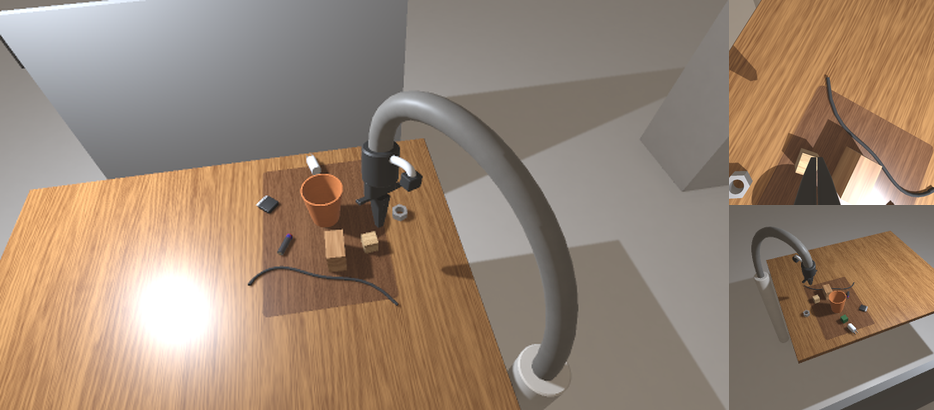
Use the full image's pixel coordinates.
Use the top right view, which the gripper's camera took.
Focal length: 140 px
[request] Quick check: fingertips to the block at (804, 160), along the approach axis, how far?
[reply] About 0.072 m.
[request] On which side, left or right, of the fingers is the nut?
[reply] Left, judging by the image.
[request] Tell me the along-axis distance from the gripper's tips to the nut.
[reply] Still 0.066 m.
